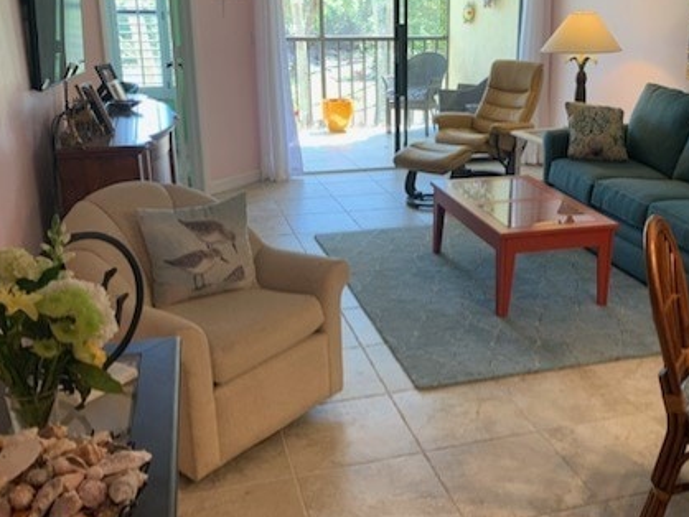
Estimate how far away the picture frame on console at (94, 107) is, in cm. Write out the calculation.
Endpoints: (81, 84), (112, 134)
Physical span ~ 29.0 cm
Span in pixels = sqrt((112 - 81)**2 + (134 - 84)**2) = 59 px
Focal length ~ 790 px
Distance = focal length * physical span / span in pixels = 790 * 29.0 / 59 = 388.3 cm
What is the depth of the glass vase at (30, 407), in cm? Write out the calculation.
Endpoints: (4, 396), (56, 396)
Physical span ~ 9.3 cm
Span in pixels = 56 - 4 = 52 px
Distance = focal length * physical span / span in pixels = 790 * 9.3 / 52 = 141.3 cm
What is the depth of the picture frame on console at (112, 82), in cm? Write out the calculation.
Endpoints: (100, 63), (119, 102)
Physical span ~ 25.5 cm
Span in pixels = sqrt((119 - 100)**2 + (102 - 63)**2) = 43 px
Distance = focal length * physical span / span in pixels = 790 * 25.5 / 43 = 468.5 cm
